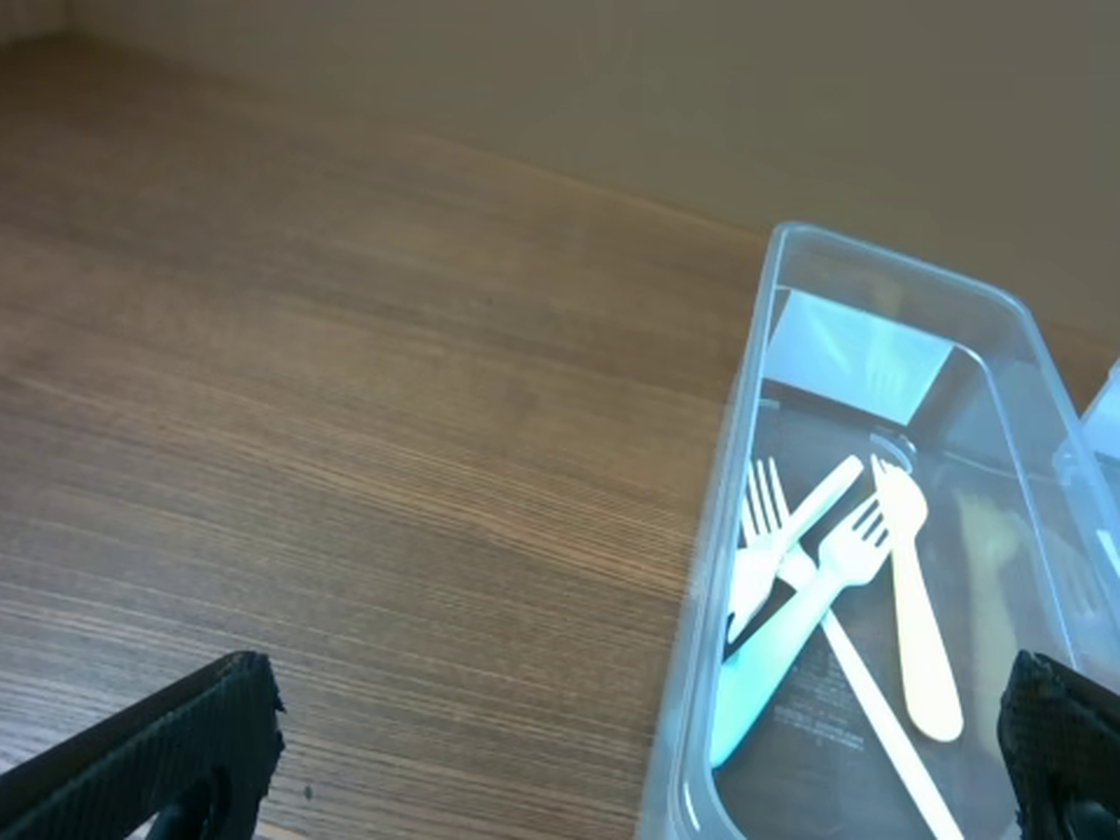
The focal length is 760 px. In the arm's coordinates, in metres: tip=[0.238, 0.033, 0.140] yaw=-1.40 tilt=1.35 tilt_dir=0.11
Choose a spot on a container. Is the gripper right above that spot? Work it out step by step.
Container: pixel (899, 372)
Where the gripper would land: below the picture
Gap right in the picture: about 0.173 m
Gap up in the picture: about 0.283 m
Picture right, in the arm's axes = (cos(yaw), sin(yaw)) = (cos(-1.40), sin(-1.40)) = (0.170, -0.985)
Picture up, in the arm's axes = (-sin(yaw), cos(yaw)) = (0.985, 0.170)
Move = gap right * picture right + gap up * picture up = 0.173 * (0.170, -0.985) + 0.283 * (0.985, 0.170) = (0.308, -0.122) m
New position = tip + move = (0.238, 0.033) + (0.308, -0.122) = (0.546, -0.089) m
Distance to move = sqrt(0.308^2 + (-0.122)^2) = 0.331 m
Lined up (within 0.02 m)? 0.331 >= 0.02, so no
